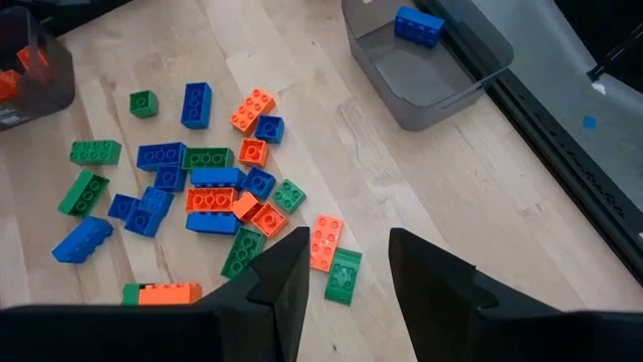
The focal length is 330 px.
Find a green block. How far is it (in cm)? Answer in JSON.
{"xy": [76, 205], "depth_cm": 43.7}
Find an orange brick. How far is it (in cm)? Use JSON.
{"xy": [327, 230], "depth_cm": 39.6}
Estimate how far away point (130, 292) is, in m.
0.389
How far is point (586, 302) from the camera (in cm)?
35.7
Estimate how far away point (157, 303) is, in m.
0.381
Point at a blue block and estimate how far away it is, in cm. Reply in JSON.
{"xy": [72, 251], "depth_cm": 41.4}
